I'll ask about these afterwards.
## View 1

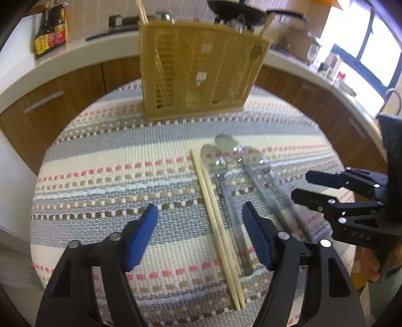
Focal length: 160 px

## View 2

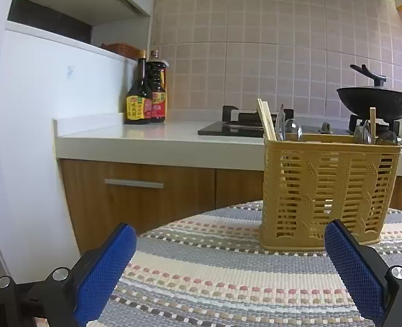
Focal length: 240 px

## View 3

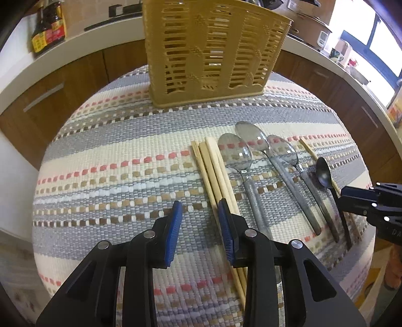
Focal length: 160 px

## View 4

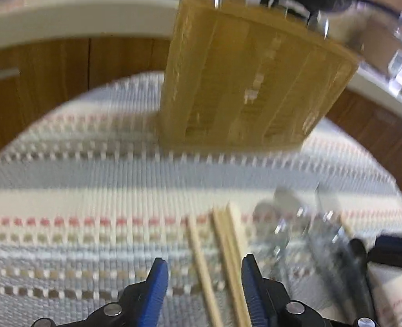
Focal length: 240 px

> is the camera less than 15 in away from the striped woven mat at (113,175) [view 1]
yep
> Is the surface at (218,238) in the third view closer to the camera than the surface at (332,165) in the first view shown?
yep
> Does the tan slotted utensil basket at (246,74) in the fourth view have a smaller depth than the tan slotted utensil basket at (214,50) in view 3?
nope
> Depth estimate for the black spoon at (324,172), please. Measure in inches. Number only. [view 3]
6.0
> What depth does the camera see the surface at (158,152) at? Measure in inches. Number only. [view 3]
6.2
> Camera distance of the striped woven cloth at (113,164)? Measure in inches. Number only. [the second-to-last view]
5.7
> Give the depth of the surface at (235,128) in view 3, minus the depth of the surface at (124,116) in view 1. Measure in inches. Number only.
-1.4
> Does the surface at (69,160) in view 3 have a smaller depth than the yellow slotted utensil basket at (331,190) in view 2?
yep
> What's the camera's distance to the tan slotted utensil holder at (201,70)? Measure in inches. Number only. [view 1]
6.9
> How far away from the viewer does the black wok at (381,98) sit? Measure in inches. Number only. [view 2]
21.1
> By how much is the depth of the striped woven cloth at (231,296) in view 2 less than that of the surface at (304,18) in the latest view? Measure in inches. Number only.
14.0
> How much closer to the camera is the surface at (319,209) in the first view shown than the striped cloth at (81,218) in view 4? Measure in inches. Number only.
2.0
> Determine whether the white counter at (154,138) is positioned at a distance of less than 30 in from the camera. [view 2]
yep
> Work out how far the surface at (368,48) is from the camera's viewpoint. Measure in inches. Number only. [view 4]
33.3
